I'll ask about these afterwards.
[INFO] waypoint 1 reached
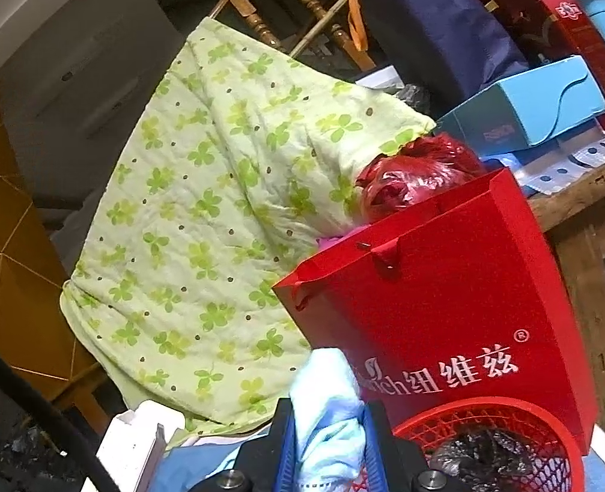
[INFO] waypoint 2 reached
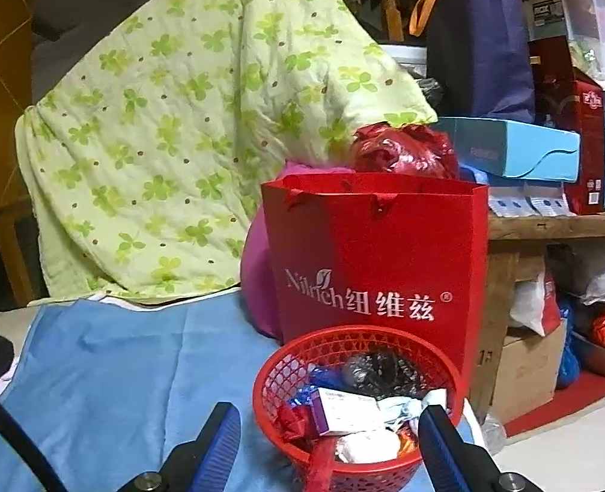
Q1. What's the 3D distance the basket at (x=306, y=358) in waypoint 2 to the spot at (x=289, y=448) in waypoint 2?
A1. about 18.1 cm

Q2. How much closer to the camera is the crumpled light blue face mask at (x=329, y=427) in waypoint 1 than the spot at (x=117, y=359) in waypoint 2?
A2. 64.8 cm

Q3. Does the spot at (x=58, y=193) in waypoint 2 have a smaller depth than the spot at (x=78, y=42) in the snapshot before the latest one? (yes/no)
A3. yes

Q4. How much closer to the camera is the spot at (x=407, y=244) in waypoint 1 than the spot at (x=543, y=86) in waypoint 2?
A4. 36.5 cm

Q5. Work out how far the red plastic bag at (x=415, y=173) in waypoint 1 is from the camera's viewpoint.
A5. about 51.5 cm

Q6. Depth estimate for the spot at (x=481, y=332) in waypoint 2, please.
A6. about 70.3 cm

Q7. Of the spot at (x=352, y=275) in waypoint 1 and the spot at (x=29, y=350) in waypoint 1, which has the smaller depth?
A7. the spot at (x=352, y=275) in waypoint 1

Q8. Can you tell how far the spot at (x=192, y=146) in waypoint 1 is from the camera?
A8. about 129.6 cm

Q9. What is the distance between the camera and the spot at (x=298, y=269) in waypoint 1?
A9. about 53.4 cm

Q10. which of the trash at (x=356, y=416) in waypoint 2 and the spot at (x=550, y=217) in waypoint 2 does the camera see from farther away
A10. the spot at (x=550, y=217) in waypoint 2

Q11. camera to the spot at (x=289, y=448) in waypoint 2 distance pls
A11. about 30.8 cm

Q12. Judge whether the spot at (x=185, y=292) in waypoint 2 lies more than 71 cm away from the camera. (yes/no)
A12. yes

